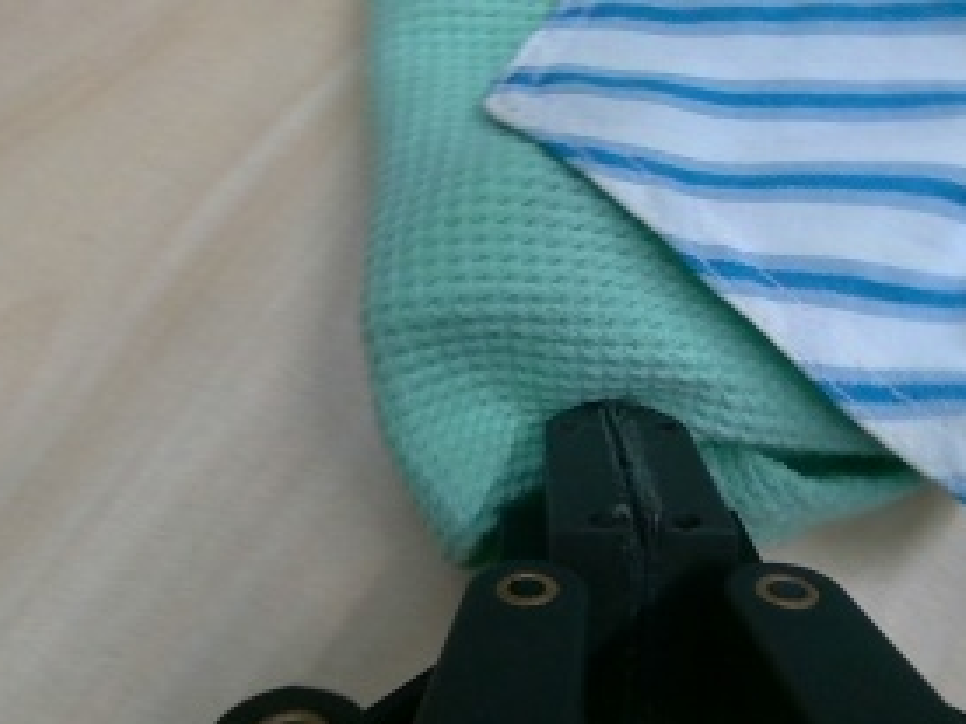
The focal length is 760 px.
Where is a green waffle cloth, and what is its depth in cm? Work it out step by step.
Location: (537, 264)
Endpoints: (390, 439), (653, 236)
Span in the image = sqrt((653 - 390)**2 + (439 - 236)**2) = 332 px
Real span ~ 4.1 cm
Distance = focal length * real span / span in the image = 760 * 4.1 / 332 = 9.4 cm
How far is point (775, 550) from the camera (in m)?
0.097
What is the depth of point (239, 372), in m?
0.117
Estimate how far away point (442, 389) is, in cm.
9.2
